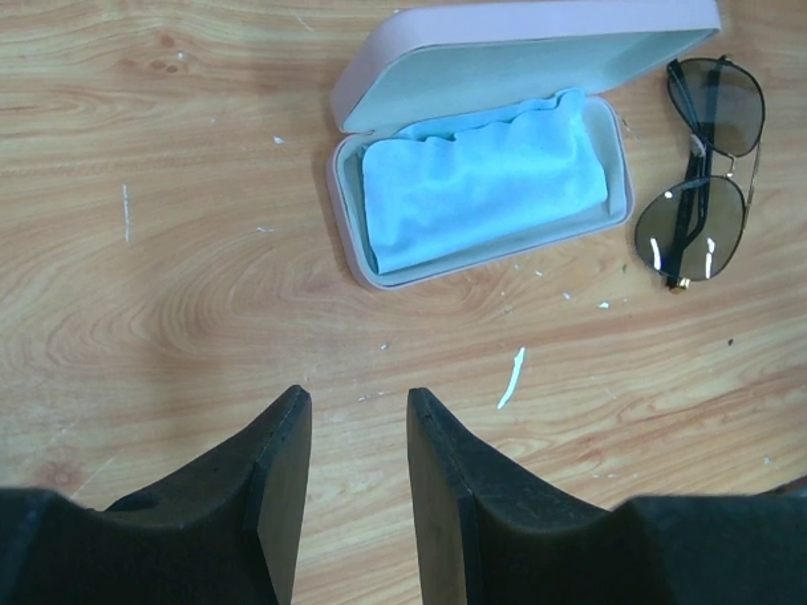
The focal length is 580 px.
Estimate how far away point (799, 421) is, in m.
0.37
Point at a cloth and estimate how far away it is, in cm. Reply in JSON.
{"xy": [483, 179], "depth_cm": 27.6}
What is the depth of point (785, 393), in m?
0.37
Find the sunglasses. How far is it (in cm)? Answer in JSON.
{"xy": [704, 174], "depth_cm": 34.3}
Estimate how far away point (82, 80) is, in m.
0.22
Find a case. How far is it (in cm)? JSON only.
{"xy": [530, 40], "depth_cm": 19.5}
